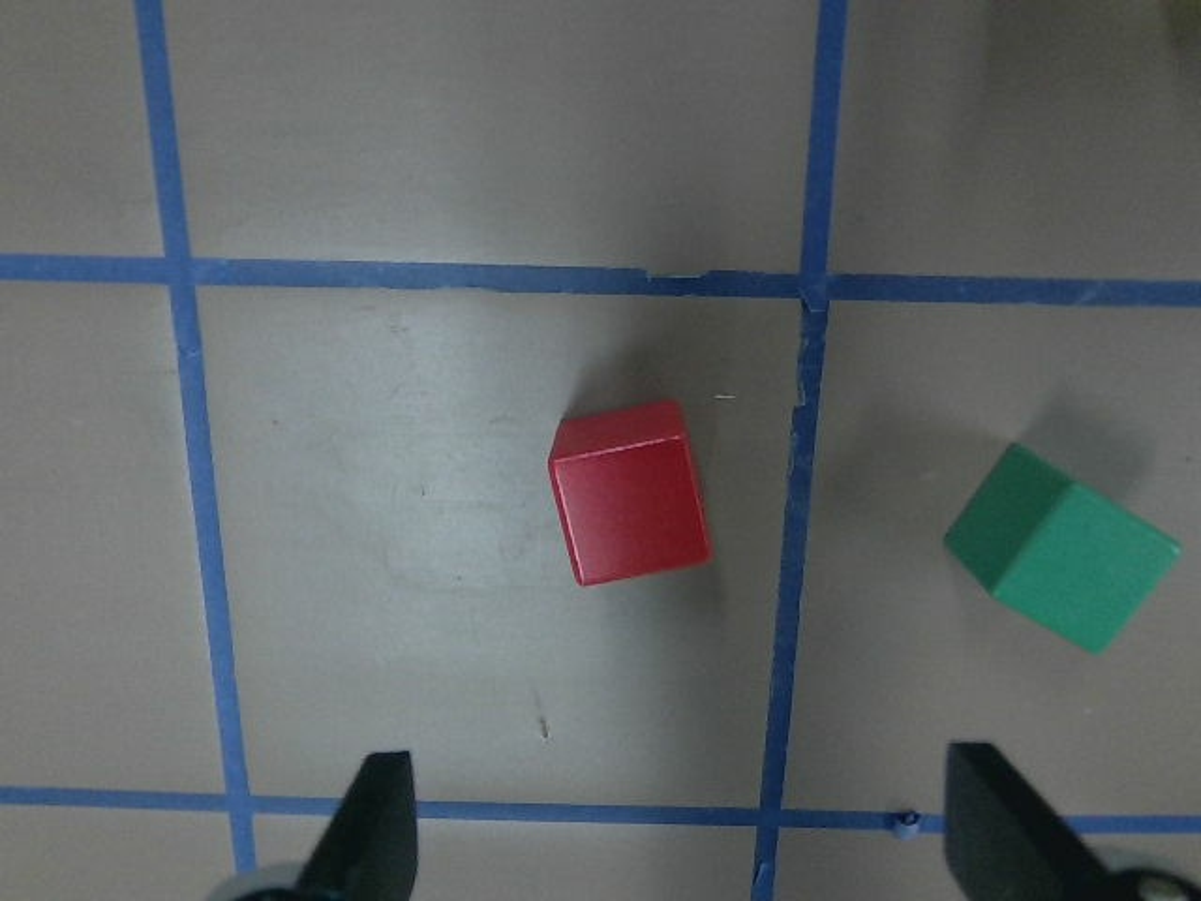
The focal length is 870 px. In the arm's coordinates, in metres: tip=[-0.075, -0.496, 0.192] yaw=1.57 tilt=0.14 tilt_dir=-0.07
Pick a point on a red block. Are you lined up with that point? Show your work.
Red block: pixel (623, 473)
Going straight down, the gripper lands at: (647, 517)
Error right in the picture ≈ -0.008 m
Error up in the picture ≈ 0.016 m
Picture right, in the arm's axes = (cos(yaw), sin(yaw)) = (cos(1.57), sin(1.57)) = (0.001, 1.000)
Picture up, in the arm's axes = (-sin(yaw), cos(yaw)) = (-1.000, 0.001)
Move = error right · picture right + error up · picture up = -0.008 · (0.001, 1.000) + 0.016 · (-1.000, 0.001) = (-0.016, -0.008) m
Target = tip + move = (-0.075, -0.496) + (-0.016, -0.008) = (-0.091, -0.504) m
Distance to move = √((-0.016)² + (-0.008)²) = 0.018 m
Lined up (within 0.02 m)? 0.018 < 0.02, so yes
